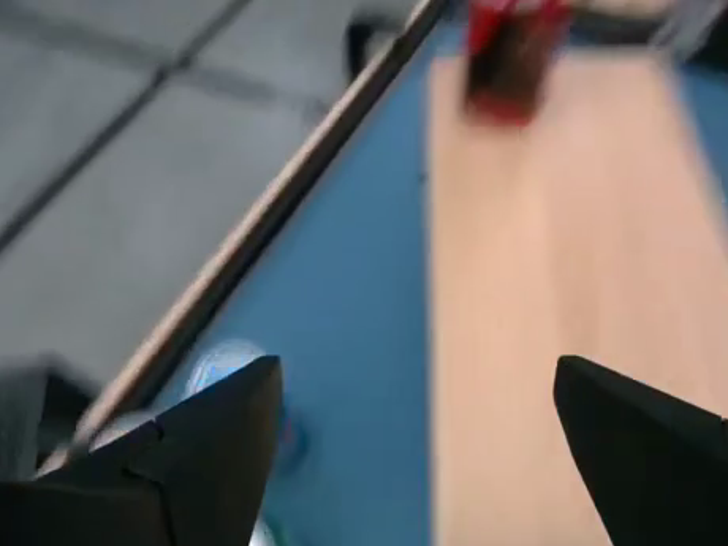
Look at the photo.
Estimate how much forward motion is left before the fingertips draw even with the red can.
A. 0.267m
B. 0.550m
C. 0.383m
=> A.
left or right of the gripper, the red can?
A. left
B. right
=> B.
